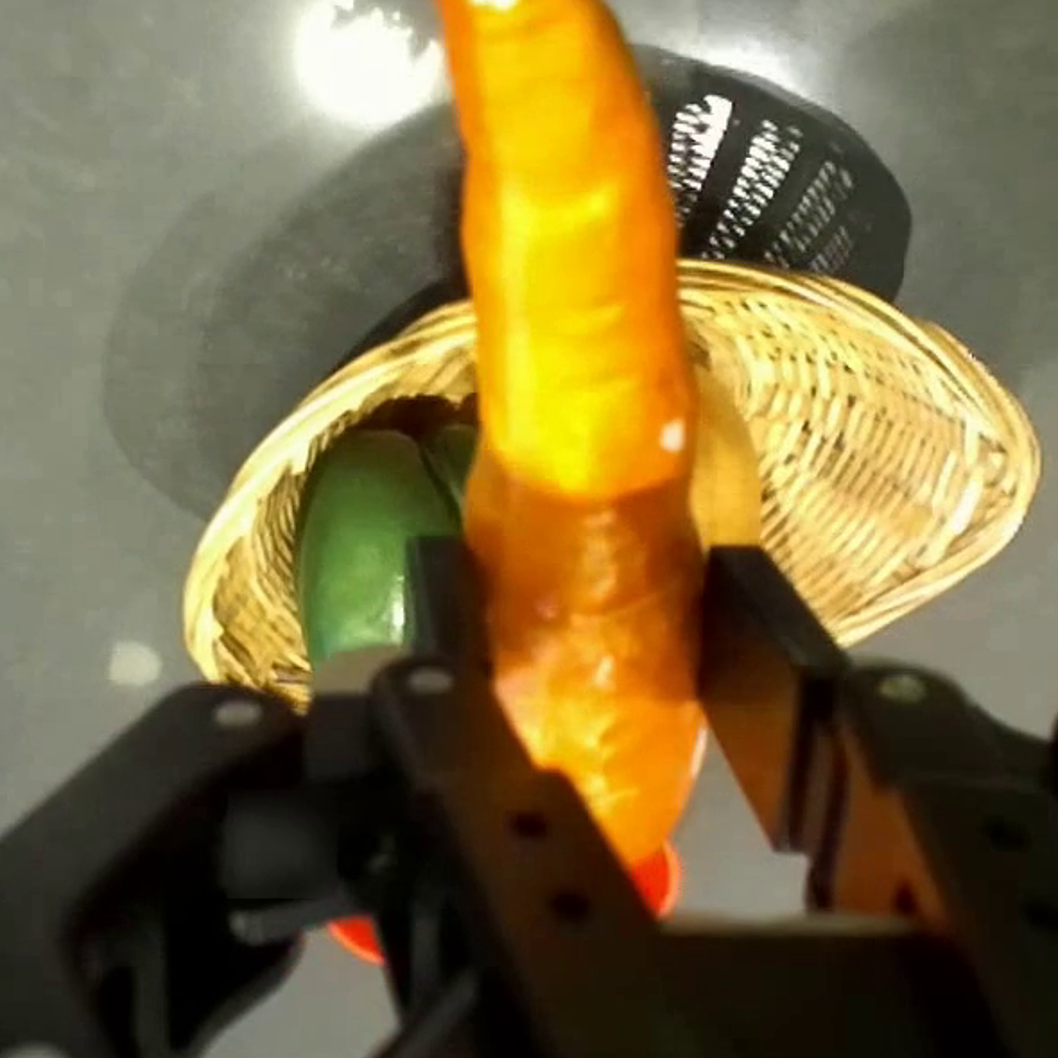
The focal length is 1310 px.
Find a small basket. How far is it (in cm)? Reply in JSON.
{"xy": [890, 442], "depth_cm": 38.5}
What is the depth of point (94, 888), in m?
0.095
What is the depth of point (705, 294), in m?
0.325
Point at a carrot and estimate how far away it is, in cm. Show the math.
Position in the image: (574, 330)
Endpoints: (477, 395), (695, 381)
Size in the image = sqrt((695 - 477)^2 + (395 - 381)^2) = 218 px
True size ≈ 2.6 cm
Distance = focal length * true size / size in the image = 1310 * 2.6 / 218 = 15.6 cm
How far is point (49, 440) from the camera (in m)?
0.432
